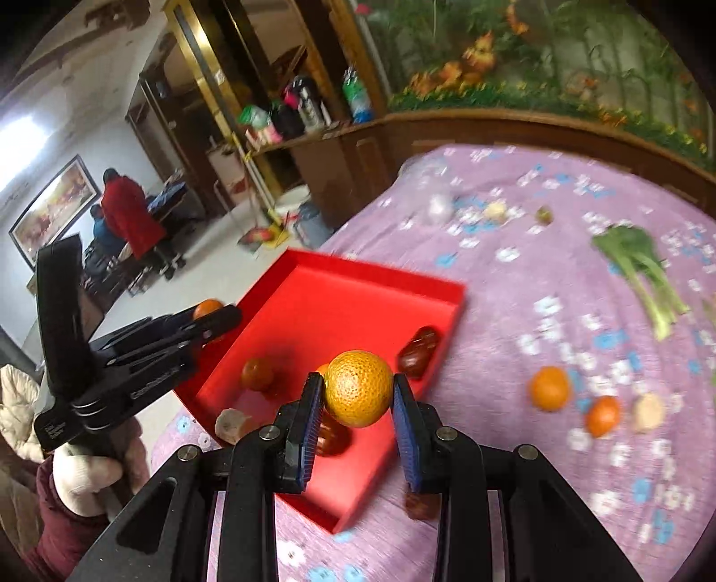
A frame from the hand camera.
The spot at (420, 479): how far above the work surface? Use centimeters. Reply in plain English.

Its height is 13.9 centimeters.

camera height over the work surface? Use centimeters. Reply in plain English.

The camera is at 22.0 centimeters.

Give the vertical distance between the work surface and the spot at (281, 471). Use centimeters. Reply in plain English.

Its height is 15.0 centimeters.

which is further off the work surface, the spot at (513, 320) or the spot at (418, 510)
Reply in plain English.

The spot at (418, 510) is higher.

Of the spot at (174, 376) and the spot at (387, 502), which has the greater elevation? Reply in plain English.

The spot at (174, 376) is higher.

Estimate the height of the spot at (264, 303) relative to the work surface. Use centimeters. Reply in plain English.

It's 1.6 centimeters up.

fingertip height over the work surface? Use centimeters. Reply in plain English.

The drop is 10.4 centimeters.

